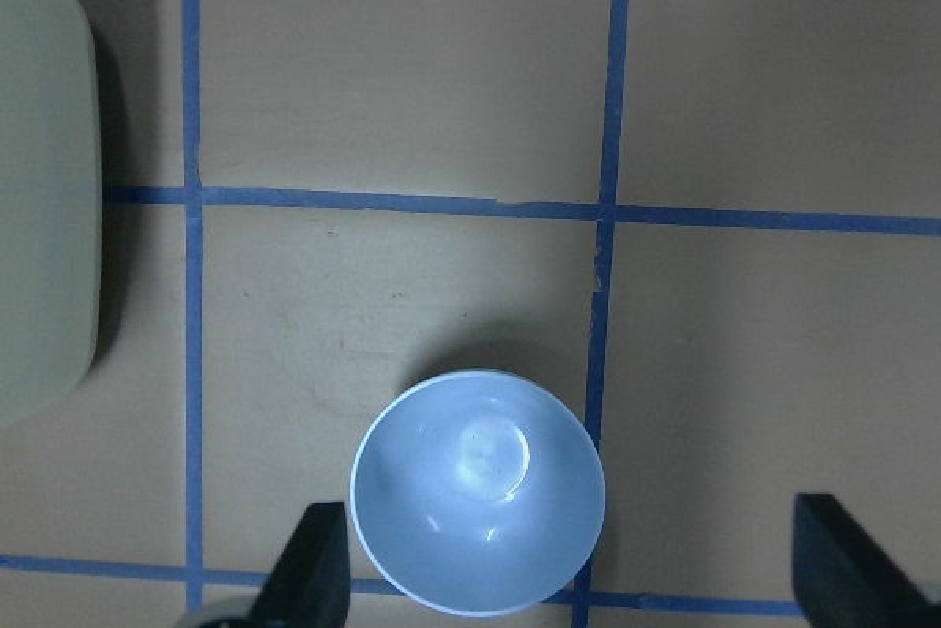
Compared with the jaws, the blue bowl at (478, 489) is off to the left.
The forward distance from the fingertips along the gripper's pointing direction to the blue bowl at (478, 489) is 271 mm.
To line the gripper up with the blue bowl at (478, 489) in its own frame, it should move 33 mm left and 118 mm down.
